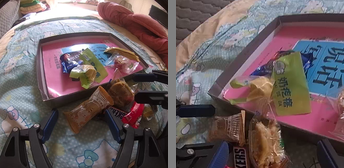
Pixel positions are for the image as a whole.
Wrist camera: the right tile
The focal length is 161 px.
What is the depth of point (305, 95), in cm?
18.1
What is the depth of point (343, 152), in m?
0.132
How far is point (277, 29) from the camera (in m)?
0.315
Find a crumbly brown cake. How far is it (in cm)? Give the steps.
Position in the image: (266, 147)
Endpoints: (249, 152), (283, 143)
Apparent size = sqrt((283 - 249)^2 + (152 - 143)^2) = 35 px
Real size ≈ 3.1 cm
Depth = focal length * real size / apparent size = 161 * 3.1 / 35 = 14.3 cm
